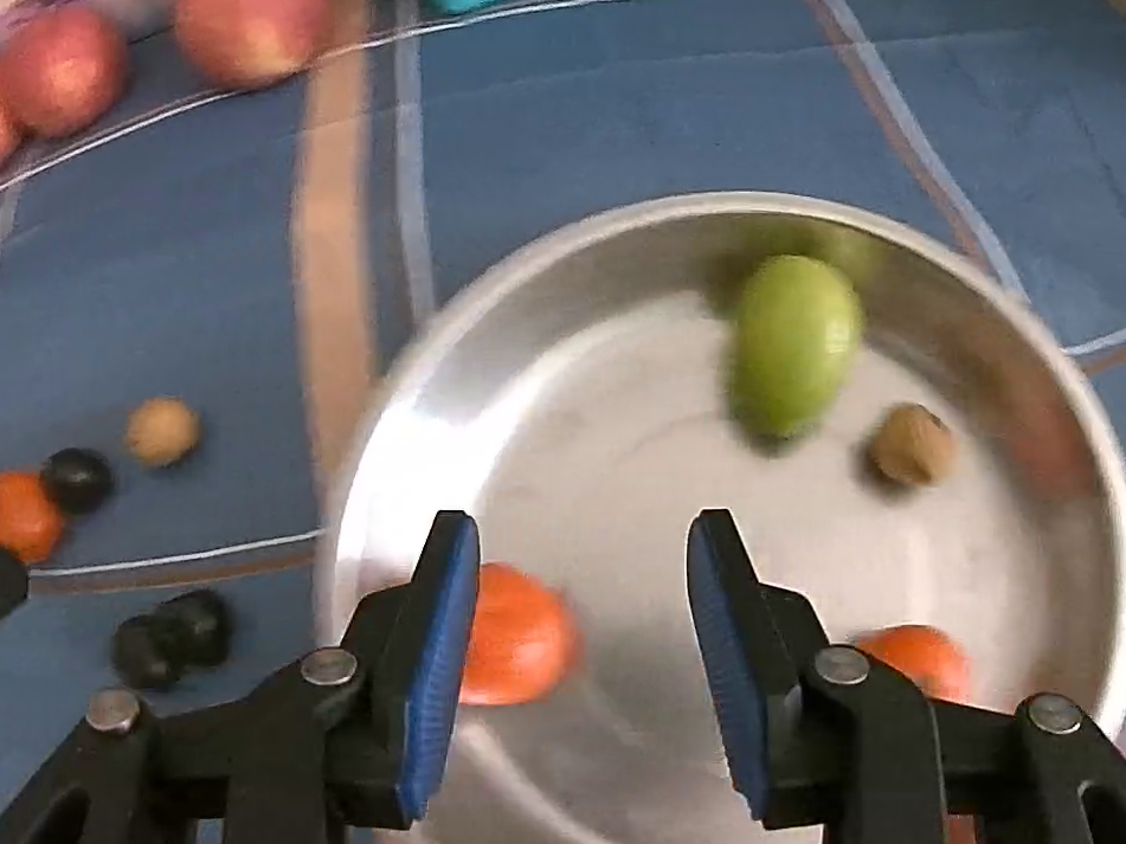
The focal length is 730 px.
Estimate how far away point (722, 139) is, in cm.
26.4
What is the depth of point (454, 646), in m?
0.092
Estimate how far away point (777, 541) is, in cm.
20.6
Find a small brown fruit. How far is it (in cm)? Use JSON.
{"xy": [913, 446], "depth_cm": 19.7}
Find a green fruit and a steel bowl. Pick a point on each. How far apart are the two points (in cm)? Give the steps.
Green fruit: pixel (787, 343), depth ~ 20.0 cm
Steel bowl: pixel (1102, 478), depth ~ 16.9 cm
Gap across the image ~ 10.2 cm
Depth gap = 20.0 - 16.9 = 3.1 cm
Distance = sqrt(gap across the image**2 + depth gap**2) = sqrt(10.2**2 + 3.1**2) = 10.7 cm
